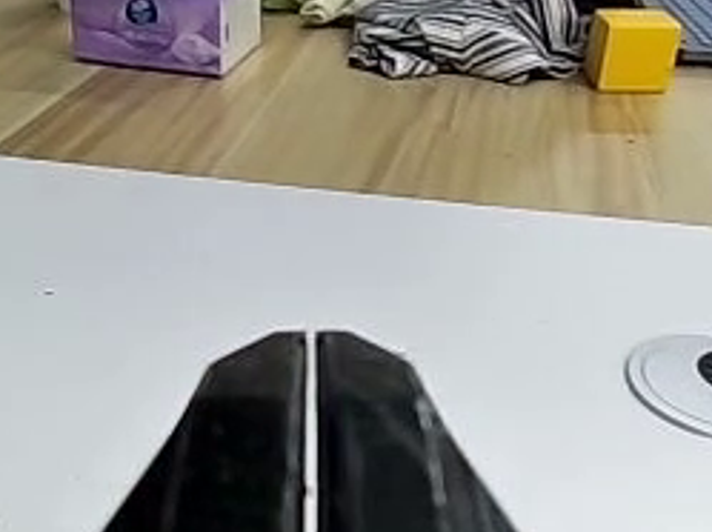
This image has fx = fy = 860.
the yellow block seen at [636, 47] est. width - 2.1 in
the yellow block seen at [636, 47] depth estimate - 22.1 in
